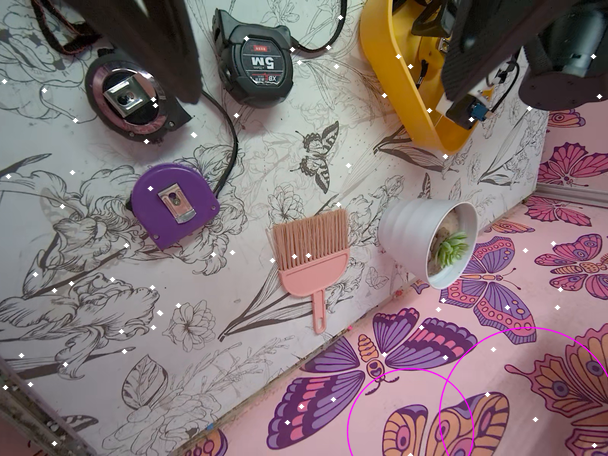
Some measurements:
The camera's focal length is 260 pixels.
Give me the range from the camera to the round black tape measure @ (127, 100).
approx. 212 mm
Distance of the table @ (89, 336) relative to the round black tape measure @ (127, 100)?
approx. 217 mm
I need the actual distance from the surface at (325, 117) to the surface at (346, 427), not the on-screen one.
approx. 408 mm
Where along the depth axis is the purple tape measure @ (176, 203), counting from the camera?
approx. 251 mm
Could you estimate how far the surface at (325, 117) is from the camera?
approx. 336 mm
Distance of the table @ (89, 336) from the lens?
approx. 272 mm
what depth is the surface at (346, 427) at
approx. 365 mm
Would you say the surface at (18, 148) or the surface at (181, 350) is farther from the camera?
the surface at (181, 350)
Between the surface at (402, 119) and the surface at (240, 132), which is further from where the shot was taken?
the surface at (402, 119)
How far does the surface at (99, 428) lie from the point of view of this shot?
approx. 298 mm
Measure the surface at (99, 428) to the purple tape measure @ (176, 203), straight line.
approx. 256 mm
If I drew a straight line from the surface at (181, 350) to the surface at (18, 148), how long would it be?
approx. 234 mm
